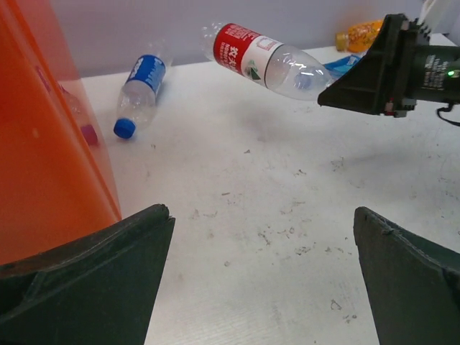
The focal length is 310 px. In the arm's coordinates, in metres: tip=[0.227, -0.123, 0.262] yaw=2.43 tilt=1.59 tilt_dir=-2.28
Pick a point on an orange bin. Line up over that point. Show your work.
Orange bin: pixel (25, 130)
Going straight down, the gripper lands at: (247, 338)
Offset right in the picture: about -0.168 m
Offset up in the picture: about 0.081 m
Picture right, in the arm's axes = (cos(yaw), sin(yaw)) = (cos(2.43), sin(2.43)) = (-0.757, 0.653)
Picture up, in the arm's axes = (-sin(yaw), cos(yaw)) = (-0.653, -0.757)
Move = offset right * picture right + offset up * picture up = -0.168 * (-0.757, 0.653) + 0.081 * (-0.653, -0.757) = (0.074, -0.171) m
New position = tip + move = (0.227, -0.123) + (0.074, -0.171) = (0.301, -0.294) m
Length of the move = sqrt(0.074^2 + (-0.171)^2) = 0.186 m
Lined up before moving (within 0.02 m)? 0.186 >= 0.02, so no
